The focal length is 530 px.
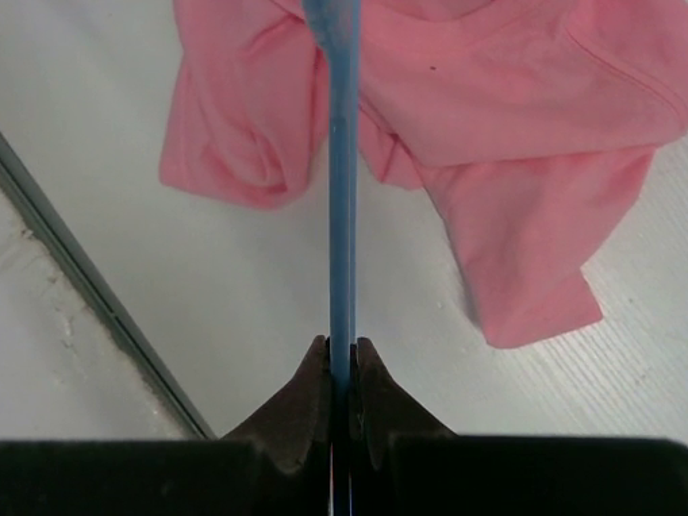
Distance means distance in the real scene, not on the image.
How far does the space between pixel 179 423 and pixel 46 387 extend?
0.10 meters

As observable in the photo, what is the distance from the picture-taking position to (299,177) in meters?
0.30

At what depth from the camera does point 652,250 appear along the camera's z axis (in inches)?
11.52

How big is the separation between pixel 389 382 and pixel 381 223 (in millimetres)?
218

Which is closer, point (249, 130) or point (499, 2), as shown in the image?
point (499, 2)

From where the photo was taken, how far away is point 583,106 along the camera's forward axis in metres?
0.26

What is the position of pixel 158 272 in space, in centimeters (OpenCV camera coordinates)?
(-12.0, 0.9, 34.5)

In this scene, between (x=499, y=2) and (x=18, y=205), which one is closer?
(x=499, y=2)

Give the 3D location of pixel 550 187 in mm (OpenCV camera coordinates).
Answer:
(104, -36, 267)

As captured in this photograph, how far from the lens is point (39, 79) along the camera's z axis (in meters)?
0.35

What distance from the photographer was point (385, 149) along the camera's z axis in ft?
0.99

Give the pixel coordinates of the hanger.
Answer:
[339, 207]

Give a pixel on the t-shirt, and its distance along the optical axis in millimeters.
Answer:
(502, 87), 265 millimeters

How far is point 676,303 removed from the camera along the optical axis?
11.50 inches

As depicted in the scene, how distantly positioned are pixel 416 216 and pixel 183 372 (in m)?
0.18

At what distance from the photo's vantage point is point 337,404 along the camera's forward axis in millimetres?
98

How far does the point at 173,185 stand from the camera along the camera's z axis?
33.4cm

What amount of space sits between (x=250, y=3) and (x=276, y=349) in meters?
0.20

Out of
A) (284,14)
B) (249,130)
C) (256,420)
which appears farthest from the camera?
(249,130)
